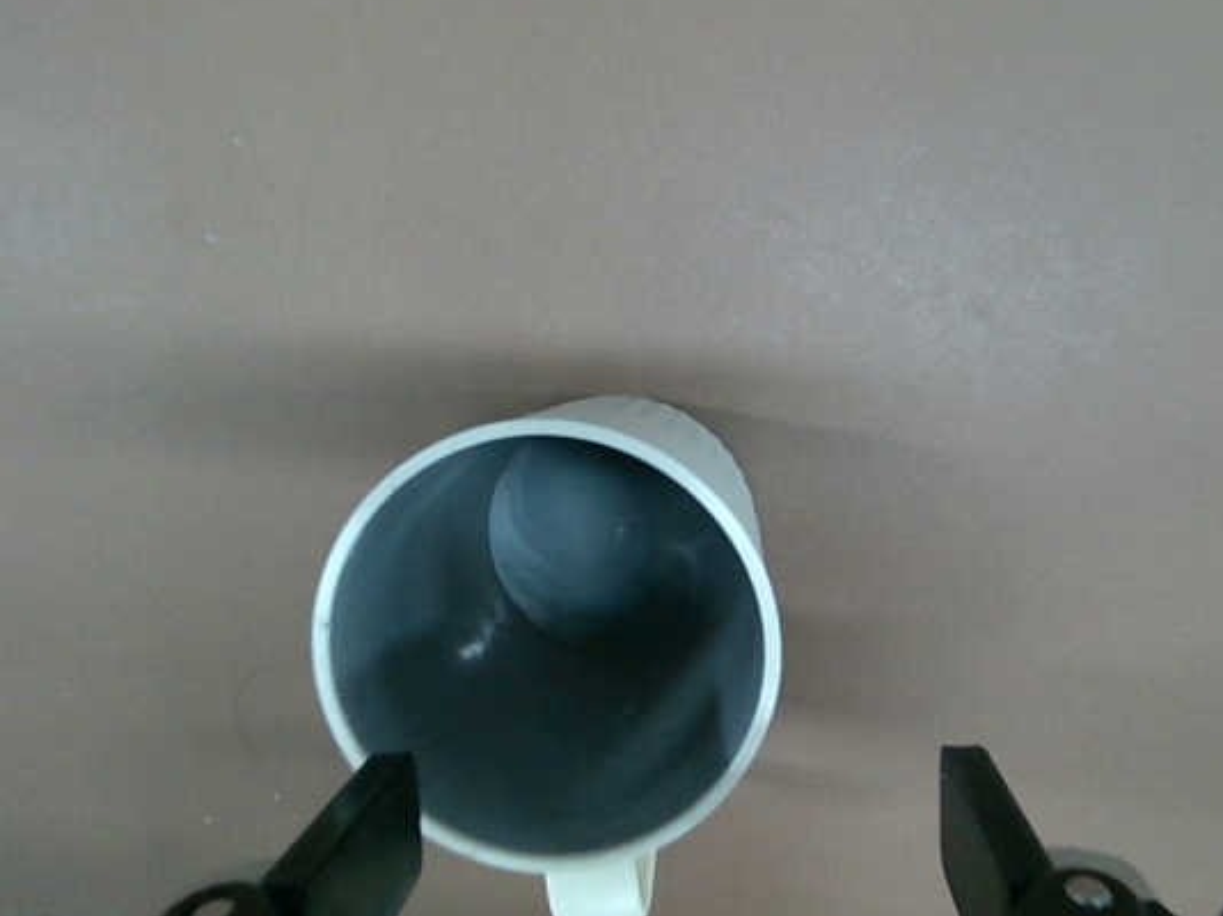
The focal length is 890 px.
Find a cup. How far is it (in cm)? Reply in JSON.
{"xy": [546, 612], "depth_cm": 24.7}
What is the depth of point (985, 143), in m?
0.232
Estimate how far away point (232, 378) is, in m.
0.245
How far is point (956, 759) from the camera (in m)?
0.140
